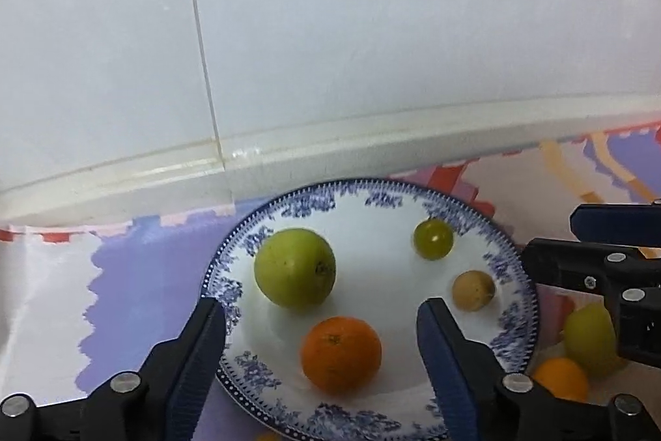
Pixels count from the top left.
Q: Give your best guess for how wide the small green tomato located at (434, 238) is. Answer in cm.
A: 2.9 centimeters
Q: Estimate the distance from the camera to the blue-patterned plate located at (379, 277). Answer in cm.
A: 26.5 centimeters
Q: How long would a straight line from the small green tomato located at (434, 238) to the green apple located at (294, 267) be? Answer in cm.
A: 10.2 centimeters
